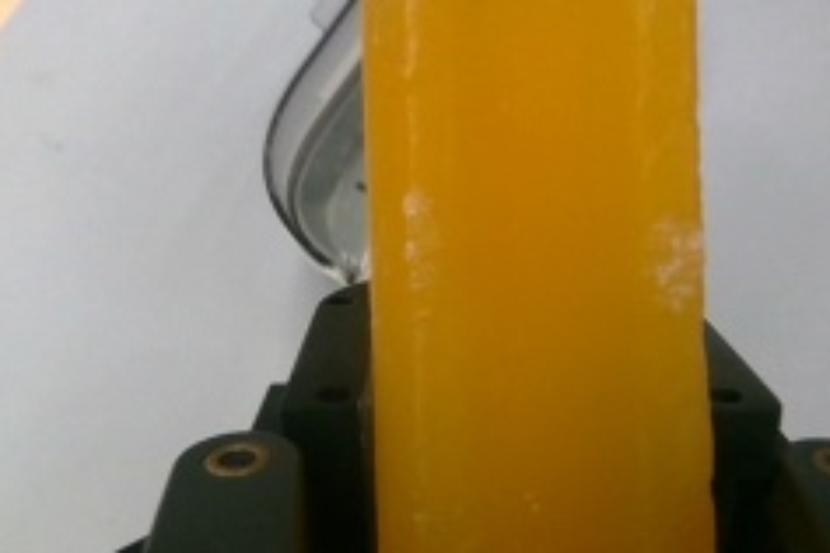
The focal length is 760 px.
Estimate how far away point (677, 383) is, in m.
0.078
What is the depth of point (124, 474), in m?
0.261
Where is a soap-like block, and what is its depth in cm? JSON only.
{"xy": [534, 148], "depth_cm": 7.7}
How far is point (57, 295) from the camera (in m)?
0.276
